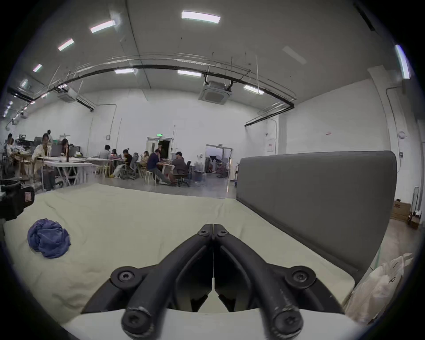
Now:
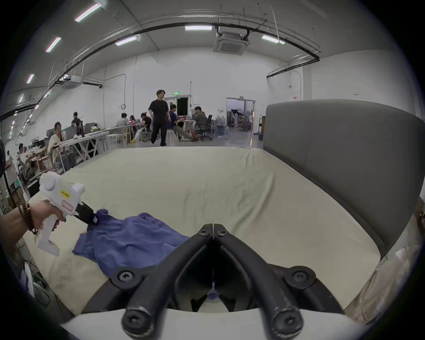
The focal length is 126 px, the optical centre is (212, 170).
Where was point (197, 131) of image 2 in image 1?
[175, 176]
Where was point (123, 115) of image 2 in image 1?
[107, 147]
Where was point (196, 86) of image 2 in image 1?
[179, 130]
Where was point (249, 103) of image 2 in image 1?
[227, 151]
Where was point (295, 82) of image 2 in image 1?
[271, 130]
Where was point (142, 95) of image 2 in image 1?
[127, 130]
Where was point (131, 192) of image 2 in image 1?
[111, 234]
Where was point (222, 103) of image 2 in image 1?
[202, 149]
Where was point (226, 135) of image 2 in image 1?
[203, 181]
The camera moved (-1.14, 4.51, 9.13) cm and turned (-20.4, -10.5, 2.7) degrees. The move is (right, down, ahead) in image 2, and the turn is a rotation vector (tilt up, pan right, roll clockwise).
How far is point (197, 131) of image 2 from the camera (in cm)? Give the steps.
Same point in image 1: (175, 176)
Lens distortion: small
Without the rotation = (175, 176) rotated by (20.4, 10.5, -2.7) degrees = (197, 132)
Parallax in y = 132 − 131 = 1 px, too small to triangulate
Depth by eye ≈ 433.8 cm
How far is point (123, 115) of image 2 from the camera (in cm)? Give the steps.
Same point in image 1: (107, 147)
Lens distortion: too large to triangulate
Depth by eye ≈ 393.9 cm
